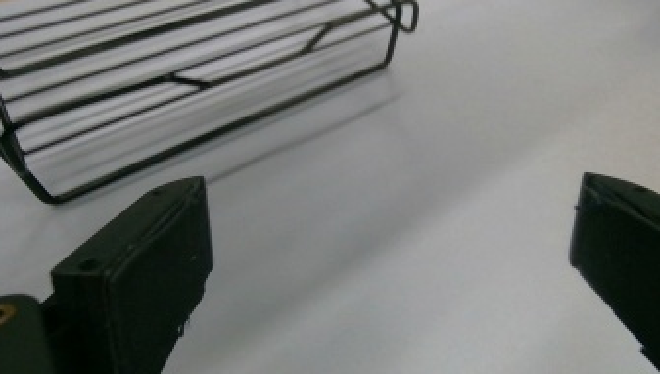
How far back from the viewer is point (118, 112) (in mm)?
228

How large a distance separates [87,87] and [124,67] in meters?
0.024

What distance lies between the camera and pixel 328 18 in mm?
296

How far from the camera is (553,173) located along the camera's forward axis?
216 mm

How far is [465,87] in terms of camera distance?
10.09 inches

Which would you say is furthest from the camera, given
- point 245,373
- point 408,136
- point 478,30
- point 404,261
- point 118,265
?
point 478,30

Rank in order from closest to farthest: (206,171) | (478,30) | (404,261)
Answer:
(404,261), (206,171), (478,30)

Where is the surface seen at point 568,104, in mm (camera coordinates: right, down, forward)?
(146, -50, 251)

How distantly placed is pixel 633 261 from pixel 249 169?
0.541 ft

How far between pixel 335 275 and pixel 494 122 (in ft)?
0.434

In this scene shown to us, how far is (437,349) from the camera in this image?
0.159 metres

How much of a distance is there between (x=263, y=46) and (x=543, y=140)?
0.179 metres

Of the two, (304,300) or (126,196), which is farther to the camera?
(126,196)

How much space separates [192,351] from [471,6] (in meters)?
0.301

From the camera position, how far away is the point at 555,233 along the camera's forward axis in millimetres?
192

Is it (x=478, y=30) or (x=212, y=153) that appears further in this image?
(x=478, y=30)

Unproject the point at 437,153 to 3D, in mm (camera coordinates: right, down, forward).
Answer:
(57, -18, 220)

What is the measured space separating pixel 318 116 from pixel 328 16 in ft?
0.343

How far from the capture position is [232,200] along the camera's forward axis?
0.197 m

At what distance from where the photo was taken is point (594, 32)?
1.000ft

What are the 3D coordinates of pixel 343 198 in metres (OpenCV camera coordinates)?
(0.007, 0.005, 0.200)

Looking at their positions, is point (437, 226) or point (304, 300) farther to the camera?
point (437, 226)

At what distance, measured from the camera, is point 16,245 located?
17.8cm
